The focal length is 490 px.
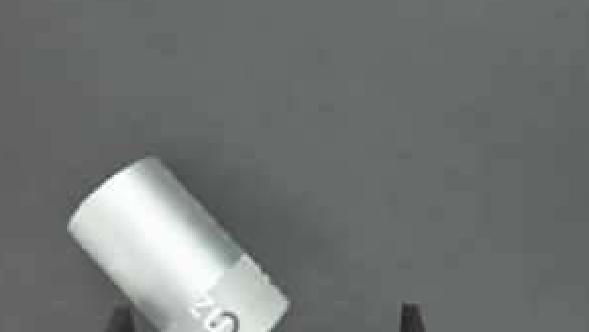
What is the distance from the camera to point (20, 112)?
0.570 ft

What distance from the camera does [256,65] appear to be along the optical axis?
6.40 inches

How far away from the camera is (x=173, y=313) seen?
0.445 feet

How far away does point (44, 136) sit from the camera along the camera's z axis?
17.3 centimetres

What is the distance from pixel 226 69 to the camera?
164mm

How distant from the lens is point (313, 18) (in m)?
0.16

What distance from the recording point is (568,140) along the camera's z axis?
15.2 centimetres

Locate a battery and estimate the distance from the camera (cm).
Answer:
(179, 268), 13.6 cm

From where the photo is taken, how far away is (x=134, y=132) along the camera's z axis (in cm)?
16.9
